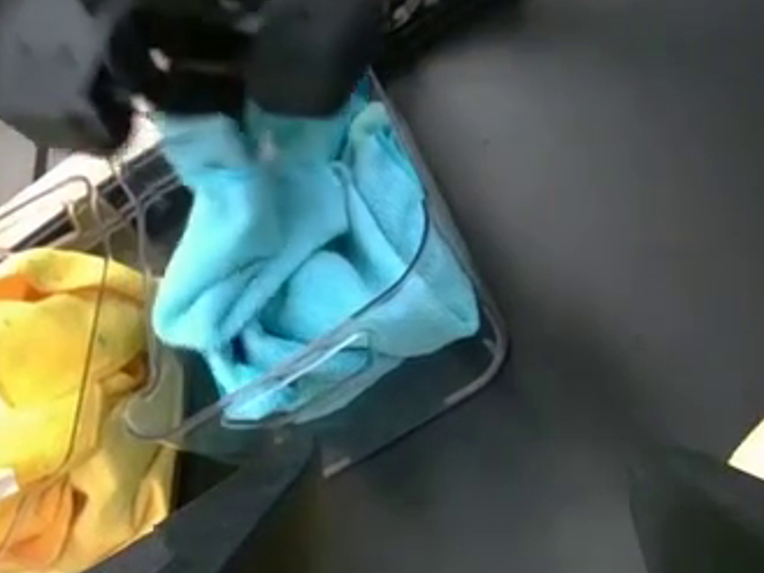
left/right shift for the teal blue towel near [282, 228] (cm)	left by 7.1
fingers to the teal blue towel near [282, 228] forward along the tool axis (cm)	24.7
